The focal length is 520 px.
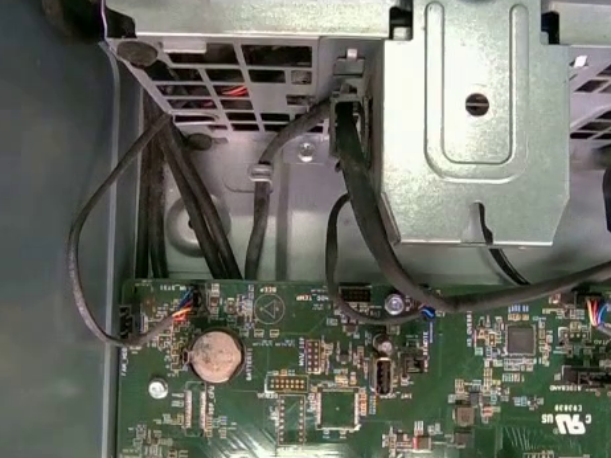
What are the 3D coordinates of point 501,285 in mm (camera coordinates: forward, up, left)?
(214, -23, -82)

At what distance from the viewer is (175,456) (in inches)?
8.05

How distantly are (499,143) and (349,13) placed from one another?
0.169ft

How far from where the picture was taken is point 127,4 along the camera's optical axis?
14.1 cm

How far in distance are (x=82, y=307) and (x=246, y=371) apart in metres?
0.069

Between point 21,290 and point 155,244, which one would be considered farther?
point 155,244

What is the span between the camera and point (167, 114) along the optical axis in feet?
0.675

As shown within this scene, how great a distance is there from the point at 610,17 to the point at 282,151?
131 millimetres

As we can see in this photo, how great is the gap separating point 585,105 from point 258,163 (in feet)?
0.420

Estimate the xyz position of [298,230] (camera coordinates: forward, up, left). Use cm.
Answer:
(22.9, -0.1, 0.3)

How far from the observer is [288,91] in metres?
0.180

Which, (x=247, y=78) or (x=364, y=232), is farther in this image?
(x=247, y=78)

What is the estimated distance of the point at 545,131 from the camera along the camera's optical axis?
134 millimetres

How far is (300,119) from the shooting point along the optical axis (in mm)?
200

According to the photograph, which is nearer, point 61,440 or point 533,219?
point 533,219

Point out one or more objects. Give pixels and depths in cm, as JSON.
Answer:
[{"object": "drive cage", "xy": [476, 114], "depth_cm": 13.5}]

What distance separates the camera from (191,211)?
225mm

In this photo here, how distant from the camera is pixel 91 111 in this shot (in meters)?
0.194
